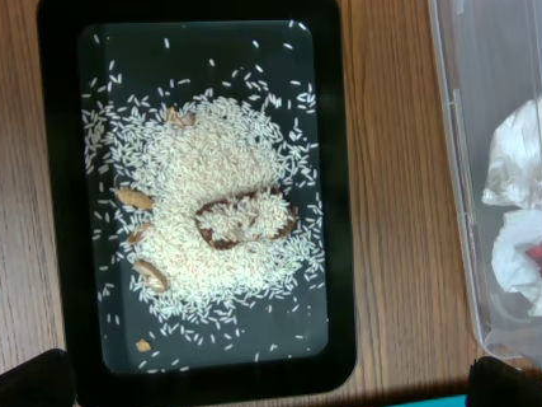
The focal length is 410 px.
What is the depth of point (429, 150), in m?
0.32
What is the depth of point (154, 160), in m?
0.29
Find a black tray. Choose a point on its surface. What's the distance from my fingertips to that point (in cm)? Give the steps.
Where the fingertips would meet: at (269, 374), depth ≈ 9.5 cm
Black tray: at (306, 368), depth ≈ 31.3 cm
Ahead = object depth − fingertip depth = 31.3 − 9.5 = 21.8 cm
Right of the fingertips ≈ 2.6 cm
Down from the fingertips ≈ 7.2 cm
Straight-line distance = √(ahead² + right² + down²) = √(21.8² + 2.6² + 7.2²) = 23.1 cm
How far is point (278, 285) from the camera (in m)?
0.31
